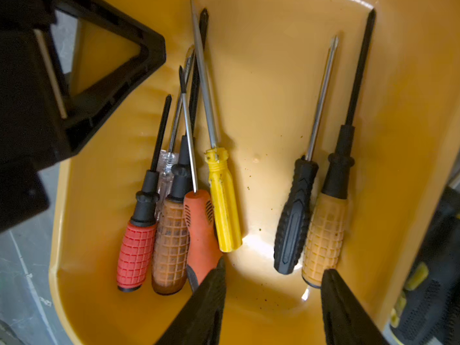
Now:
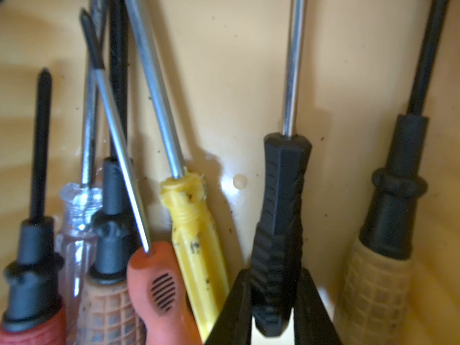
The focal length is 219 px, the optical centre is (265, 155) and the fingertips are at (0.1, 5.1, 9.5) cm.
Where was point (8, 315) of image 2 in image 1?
[133, 217]
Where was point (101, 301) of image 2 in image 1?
[173, 211]
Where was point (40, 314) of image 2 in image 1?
[147, 221]
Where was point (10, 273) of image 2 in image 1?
[137, 194]
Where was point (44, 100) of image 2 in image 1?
[167, 107]
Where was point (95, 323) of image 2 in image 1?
[168, 223]
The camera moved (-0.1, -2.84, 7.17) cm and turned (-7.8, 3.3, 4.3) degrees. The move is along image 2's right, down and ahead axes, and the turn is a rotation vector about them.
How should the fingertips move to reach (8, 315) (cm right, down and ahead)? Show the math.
Match in image 1: (133, 217)
Lens distortion: small
Corrected for the turn = (133, 217) rotated by (7.8, -3.3, -4.3) degrees = (124, 198)
Parallax in y = 198 - 315 = -117 px
Pixels from centre = 198 - 155 = 43 px
Depth = (focal length * move down - pixels from centre * move ahead) / parallax = (219 * (-2.84) - 43 * 7.17) / (-117) = (-621.96 - 308.31) / (-117) = -930.27 / (-117) = 8.0 cm
Right of the camera: about -9.5 cm
Down from the camera: about 5.4 cm
Offset = (right, down, depth) - fingertips = (-9.5, 5.4, 8.0) - (0.1, 5.1, 9.5) = (-9.6, 0.3, -1.5) cm
Between the fingers? no
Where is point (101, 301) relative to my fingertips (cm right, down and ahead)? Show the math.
Match in image 1: (173, 211)
Lens distortion: small
Corrected for the turn = (173, 211) rotated by (7.8, -3.3, -4.3) degrees = (164, 188)
Parallax in y = 188 - 301 = -113 px
Pixels from centre = 188 - 155 = 33 px
Depth = (focal length * move down - pixels from centre * move ahead) / parallax = (219 * (-2.84) - 33 * 7.17) / (-113) = (-621.96 - 236.61) / (-113) = -858.57 / (-113) = 7.6 cm
Right of the camera: about -5.7 cm
Down from the camera: about 4.7 cm
Offset = (right, down, depth) - fingertips = (-5.7, 4.7, 7.6) - (0.1, 5.1, 9.5) = (-5.8, -0.4, -1.9) cm
Between the fingers? no
